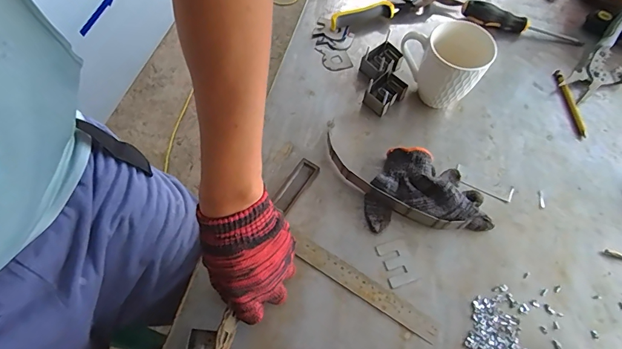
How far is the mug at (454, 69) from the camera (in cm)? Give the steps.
Edge pixels: (412, 75), (496, 43)
Actual span ≈ 12.5 cm
Span in the image = √((496 - 412)² + (75 - 43)²) = 90 px
Focal length ≈ 390 px
Distance from the camera = focal length × actual span / span in the image = 390 × 12.5 / 90 = 54.2 cm
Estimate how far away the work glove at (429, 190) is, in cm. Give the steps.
Edge pixels: (364, 201), (483, 199)
Actual span ≈ 15.3 cm
Span in the image = √((483 - 364)² + (201 - 199)²) = 119 px
Distance from the camera = focal length × actual span / span in the image = 390 × 15.3 / 119 = 50.1 cm
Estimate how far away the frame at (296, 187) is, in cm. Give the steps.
Edge pixels: (313, 163), (277, 208)
Actual span ≈ 7.7 cm
Span in the image = √((313 - 277)² + (208 - 163)²) = 58 px
Distance from the camera = focal length × actual span / span in the image = 390 × 7.7 / 58 = 51.8 cm
